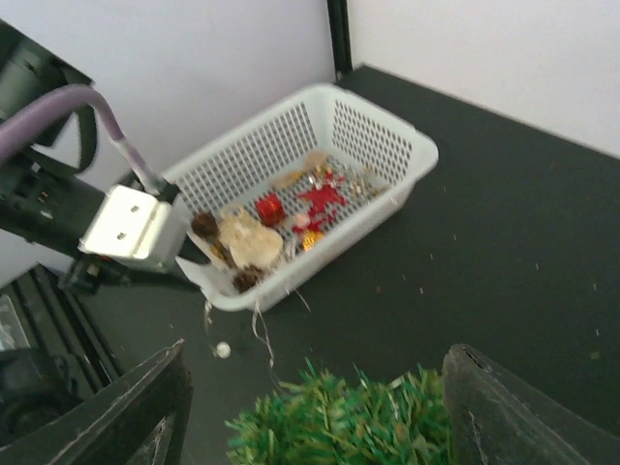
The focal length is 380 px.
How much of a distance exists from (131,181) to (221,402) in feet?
0.940

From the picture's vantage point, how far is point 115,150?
0.622 metres

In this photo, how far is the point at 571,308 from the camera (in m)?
0.442

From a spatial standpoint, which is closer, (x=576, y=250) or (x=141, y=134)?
(x=576, y=250)

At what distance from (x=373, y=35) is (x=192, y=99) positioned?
0.388m

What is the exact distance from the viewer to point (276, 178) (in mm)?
640

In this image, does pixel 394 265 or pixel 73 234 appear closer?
pixel 73 234

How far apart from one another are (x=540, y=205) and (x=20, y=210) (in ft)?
1.953

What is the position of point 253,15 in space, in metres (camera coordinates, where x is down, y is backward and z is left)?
(-0.386, -0.666, 0.094)

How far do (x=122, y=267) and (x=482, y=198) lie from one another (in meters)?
0.493

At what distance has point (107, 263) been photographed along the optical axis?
273mm

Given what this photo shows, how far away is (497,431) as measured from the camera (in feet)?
0.231

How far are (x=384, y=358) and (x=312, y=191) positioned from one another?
28.1 cm

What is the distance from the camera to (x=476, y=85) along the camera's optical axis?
66.4cm

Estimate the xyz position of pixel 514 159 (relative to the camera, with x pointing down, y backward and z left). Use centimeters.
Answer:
(-11.7, -59.3, -32.9)

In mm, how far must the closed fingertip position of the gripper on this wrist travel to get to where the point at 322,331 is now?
394

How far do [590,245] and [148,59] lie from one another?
684 mm

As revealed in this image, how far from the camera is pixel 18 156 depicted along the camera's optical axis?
256 millimetres

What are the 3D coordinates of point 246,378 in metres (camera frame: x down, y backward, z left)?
(0.176, -0.460, 0.073)

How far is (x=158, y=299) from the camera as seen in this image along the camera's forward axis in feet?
1.809

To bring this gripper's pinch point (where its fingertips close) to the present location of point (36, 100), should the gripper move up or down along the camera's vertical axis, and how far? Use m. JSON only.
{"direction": "up", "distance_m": 0.117}

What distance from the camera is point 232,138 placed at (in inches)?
22.90

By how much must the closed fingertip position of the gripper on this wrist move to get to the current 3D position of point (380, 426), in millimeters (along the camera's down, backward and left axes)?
(64, -93, -34)

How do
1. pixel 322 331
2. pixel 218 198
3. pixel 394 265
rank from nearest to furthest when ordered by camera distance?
pixel 322 331 < pixel 394 265 < pixel 218 198

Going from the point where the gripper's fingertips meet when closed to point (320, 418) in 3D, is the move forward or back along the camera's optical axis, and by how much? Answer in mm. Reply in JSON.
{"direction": "forward", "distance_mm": 115}

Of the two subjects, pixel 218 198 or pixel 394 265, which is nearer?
pixel 394 265

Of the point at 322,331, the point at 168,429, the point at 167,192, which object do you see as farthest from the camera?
the point at 322,331
